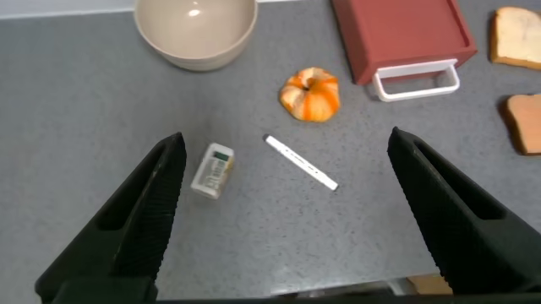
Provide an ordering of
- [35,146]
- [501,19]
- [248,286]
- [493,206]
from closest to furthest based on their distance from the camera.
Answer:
[493,206], [248,286], [35,146], [501,19]

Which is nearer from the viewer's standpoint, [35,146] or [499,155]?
[35,146]

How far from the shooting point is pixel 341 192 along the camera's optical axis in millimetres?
463

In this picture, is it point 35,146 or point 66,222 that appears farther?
point 35,146

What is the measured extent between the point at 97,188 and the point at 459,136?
64.5 cm

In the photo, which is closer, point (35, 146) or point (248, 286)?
point (248, 286)

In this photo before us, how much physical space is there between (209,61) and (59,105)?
0.291 m

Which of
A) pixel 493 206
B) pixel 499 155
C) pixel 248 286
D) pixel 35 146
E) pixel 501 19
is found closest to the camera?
pixel 493 206

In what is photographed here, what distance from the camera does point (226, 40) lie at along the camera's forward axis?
513 millimetres

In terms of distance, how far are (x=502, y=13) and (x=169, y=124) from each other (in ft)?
2.315

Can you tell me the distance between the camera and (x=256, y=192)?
0.456 m

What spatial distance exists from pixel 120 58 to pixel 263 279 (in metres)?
0.475

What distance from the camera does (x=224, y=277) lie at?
41.7 cm

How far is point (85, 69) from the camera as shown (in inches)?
20.02

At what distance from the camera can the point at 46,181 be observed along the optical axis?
44.7 cm

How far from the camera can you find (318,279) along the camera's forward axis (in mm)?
422

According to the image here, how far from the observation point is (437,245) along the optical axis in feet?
0.282

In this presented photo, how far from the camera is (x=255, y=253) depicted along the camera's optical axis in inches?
16.88

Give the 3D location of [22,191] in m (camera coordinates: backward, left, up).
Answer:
(-0.441, 0.396, -0.066)

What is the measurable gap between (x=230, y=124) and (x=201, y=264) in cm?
23.6

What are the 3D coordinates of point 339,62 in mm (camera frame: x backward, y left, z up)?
(-537, -146, 175)

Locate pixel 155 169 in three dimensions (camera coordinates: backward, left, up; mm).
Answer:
(-91, 37, -6)

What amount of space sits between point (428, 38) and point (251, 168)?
38.3 cm
